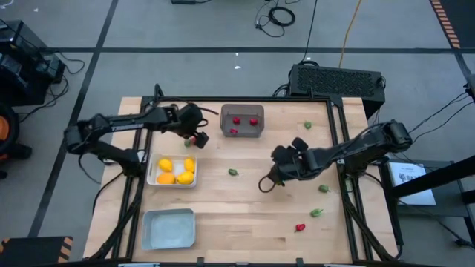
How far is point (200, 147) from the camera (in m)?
0.896
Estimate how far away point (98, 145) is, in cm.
75.3
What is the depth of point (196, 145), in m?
0.899
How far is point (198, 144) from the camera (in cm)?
89.3
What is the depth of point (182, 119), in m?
0.817
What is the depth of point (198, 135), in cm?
90.3
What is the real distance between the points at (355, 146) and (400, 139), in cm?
12.4
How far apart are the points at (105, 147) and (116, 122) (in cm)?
14.3
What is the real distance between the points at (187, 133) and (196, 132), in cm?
4.0
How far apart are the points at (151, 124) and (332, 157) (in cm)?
56.1
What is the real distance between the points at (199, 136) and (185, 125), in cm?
6.6
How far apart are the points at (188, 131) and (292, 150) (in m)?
0.392
